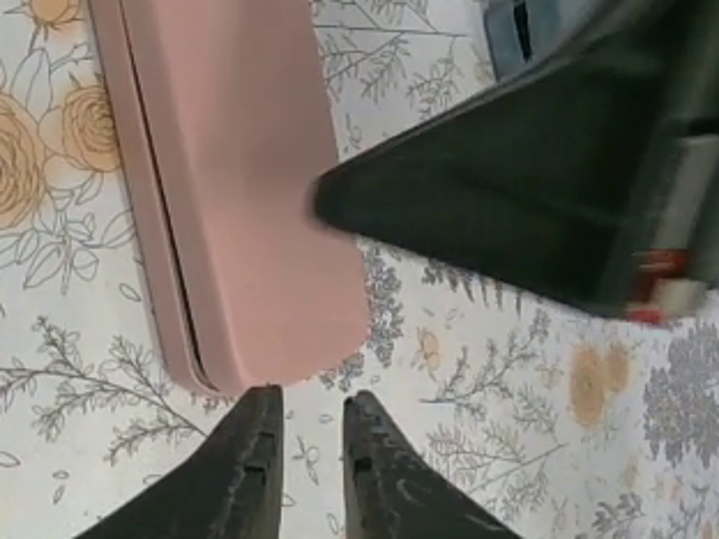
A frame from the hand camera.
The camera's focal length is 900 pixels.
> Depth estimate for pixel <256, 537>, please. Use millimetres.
92 mm.
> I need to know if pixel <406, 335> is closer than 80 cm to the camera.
Yes.
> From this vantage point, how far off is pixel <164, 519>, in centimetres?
8.8 cm.
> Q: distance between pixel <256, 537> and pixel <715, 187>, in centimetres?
16.6 cm.
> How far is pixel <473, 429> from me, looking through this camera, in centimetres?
41.7 cm.
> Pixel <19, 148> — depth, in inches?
9.8 in.
